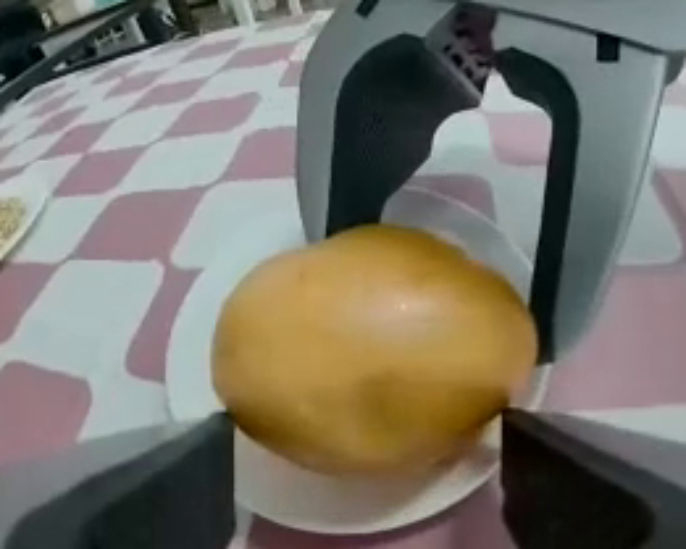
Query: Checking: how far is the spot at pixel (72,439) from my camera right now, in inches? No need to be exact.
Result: 6
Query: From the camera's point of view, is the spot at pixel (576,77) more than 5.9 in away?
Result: nope
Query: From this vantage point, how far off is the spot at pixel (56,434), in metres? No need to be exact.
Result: 0.16
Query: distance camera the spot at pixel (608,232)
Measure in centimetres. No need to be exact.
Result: 10
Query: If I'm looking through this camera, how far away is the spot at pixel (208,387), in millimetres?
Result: 153
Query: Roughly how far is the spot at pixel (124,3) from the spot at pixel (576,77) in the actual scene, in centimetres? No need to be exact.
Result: 166
